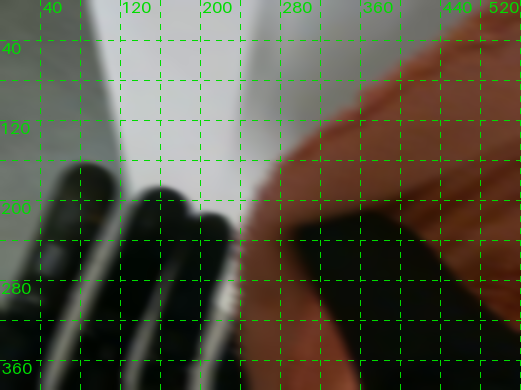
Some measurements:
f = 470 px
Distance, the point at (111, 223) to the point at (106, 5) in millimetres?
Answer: They're about 427 mm apart.
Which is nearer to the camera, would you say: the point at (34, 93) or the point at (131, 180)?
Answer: The point at (131, 180) is nearer.
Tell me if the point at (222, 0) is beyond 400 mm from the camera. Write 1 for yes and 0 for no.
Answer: 0
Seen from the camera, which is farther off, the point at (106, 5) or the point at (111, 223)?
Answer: The point at (111, 223) is further away.
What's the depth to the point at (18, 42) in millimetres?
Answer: Its depth is about 786 mm.
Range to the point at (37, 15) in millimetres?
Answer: 824 mm, roughly.
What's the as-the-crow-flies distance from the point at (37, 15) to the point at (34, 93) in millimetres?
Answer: They're about 194 mm apart.
